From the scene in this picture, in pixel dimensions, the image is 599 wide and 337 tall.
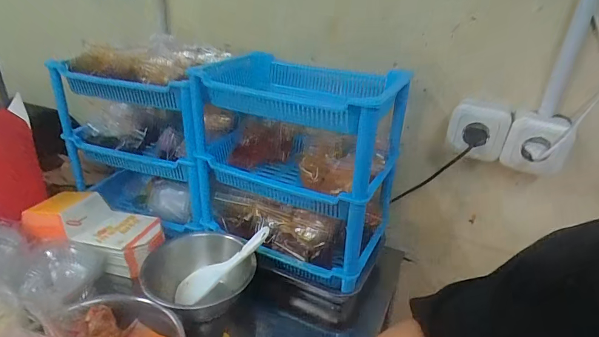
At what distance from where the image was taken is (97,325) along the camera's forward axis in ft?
1.641

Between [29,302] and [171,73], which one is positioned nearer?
[29,302]

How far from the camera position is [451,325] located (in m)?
0.326

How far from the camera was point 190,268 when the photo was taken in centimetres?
64.0

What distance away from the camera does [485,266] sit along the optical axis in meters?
0.678

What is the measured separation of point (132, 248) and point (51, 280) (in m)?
0.130

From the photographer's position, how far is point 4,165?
25.53 inches

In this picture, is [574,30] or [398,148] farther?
[398,148]

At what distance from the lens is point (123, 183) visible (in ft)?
2.735

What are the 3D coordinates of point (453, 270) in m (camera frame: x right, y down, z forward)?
(0.288, 0.189, 0.709)

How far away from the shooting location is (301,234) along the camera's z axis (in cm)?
64.5

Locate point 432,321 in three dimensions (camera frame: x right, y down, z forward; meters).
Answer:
(0.121, 0.139, 0.344)

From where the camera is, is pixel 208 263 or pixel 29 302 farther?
pixel 208 263

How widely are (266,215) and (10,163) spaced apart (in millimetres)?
447

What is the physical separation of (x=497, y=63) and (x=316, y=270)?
40.6 centimetres

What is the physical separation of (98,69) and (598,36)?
0.725 meters

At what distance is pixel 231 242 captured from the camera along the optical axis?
25.74 inches

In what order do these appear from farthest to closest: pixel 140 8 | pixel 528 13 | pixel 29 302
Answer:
1. pixel 140 8
2. pixel 29 302
3. pixel 528 13

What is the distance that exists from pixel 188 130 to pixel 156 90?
0.079 meters

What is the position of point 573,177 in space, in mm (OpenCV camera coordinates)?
(393, 13, 546)

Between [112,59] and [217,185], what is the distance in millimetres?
278

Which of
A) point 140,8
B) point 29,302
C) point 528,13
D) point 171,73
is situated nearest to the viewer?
point 528,13

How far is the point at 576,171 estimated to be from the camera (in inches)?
21.38
